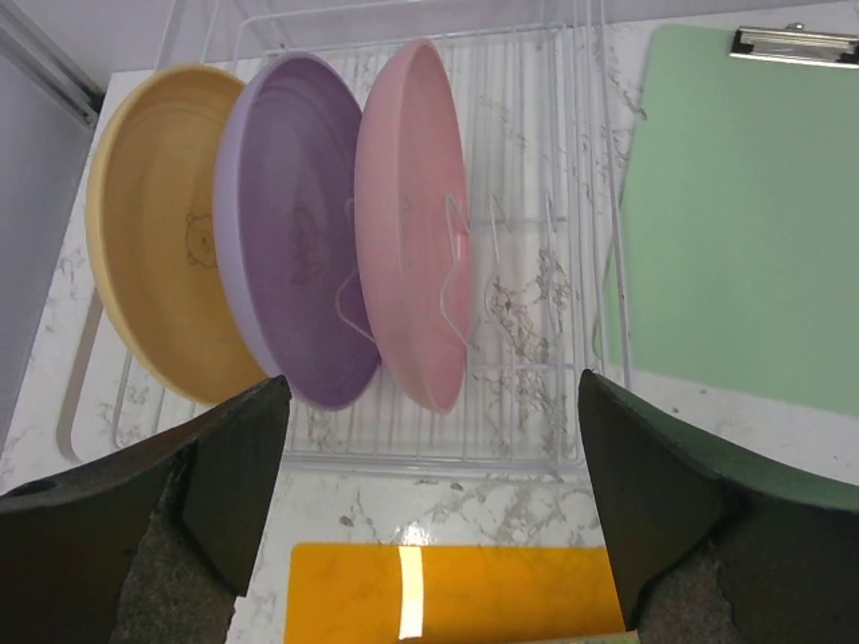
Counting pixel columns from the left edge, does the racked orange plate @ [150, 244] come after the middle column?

no

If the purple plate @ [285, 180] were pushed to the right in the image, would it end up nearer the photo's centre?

yes

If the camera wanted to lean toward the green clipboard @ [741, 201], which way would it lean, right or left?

right

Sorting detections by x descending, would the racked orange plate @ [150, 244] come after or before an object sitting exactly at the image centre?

after

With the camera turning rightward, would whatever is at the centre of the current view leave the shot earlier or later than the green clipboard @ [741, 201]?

earlier

